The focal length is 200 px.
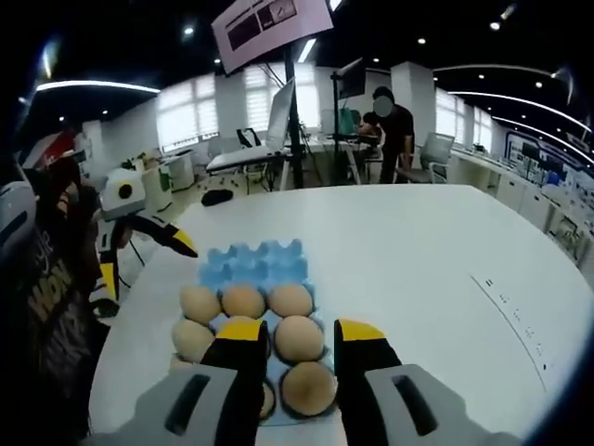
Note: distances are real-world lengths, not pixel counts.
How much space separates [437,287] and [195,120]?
14.955 feet

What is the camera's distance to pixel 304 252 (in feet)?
1.04

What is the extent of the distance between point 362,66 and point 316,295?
1685mm

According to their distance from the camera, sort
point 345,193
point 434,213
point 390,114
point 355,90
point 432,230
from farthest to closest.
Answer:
point 390,114
point 355,90
point 345,193
point 434,213
point 432,230

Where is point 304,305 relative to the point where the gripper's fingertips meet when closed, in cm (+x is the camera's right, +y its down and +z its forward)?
(-0.7, 1.4, 4.2)

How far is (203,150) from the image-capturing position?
3549mm

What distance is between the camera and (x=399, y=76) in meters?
2.81

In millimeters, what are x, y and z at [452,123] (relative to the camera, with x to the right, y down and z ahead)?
(3945, -2747, 3338)

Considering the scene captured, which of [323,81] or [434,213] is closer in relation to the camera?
[434,213]

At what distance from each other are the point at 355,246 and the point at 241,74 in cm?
441.3

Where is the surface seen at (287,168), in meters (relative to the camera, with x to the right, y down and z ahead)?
(-0.127, -0.615, 1.920)

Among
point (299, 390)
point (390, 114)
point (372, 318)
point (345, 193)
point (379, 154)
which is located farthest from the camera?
point (379, 154)

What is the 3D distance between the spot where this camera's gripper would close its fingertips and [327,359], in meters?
0.05

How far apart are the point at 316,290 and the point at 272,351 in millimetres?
118

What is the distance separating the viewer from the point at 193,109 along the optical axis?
3134 mm

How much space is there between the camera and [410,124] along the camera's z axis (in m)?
1.70

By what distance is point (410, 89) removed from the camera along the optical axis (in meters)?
2.70

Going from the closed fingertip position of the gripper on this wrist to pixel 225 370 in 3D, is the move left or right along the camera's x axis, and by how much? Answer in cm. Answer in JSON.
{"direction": "left", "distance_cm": 3.8}

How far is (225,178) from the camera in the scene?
3505 millimetres

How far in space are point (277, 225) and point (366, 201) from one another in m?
0.25

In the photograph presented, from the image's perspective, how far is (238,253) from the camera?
0.27m

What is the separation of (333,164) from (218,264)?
197.8 centimetres

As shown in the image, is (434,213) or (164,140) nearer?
(434,213)

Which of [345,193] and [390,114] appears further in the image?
[390,114]

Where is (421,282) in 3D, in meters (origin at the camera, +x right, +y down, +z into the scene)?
(0.176, 0.076, 0.236)

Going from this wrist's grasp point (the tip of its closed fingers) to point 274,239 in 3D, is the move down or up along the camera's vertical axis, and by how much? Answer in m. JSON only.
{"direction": "up", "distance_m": 0.037}

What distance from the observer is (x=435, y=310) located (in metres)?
0.19
